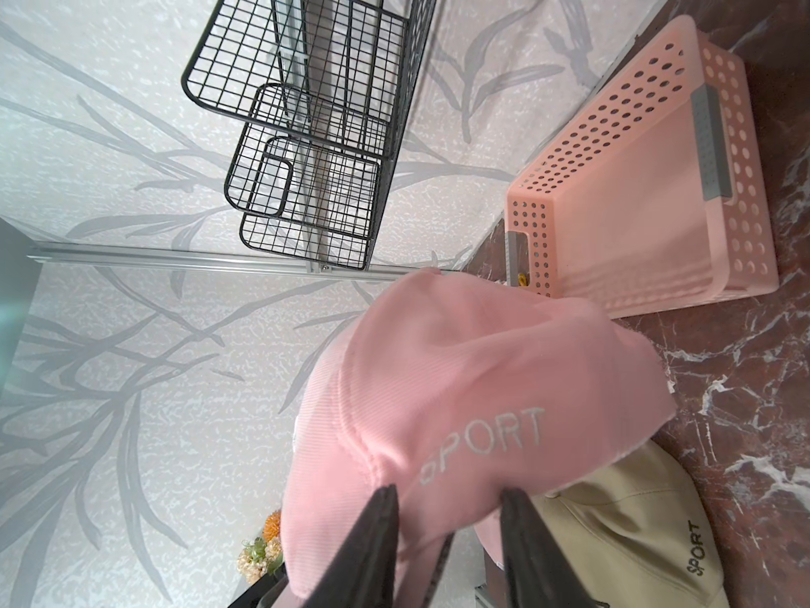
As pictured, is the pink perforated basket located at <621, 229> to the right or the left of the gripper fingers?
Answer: Right
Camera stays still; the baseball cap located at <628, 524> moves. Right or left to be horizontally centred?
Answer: Left
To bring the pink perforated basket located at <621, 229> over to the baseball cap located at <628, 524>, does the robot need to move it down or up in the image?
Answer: Down
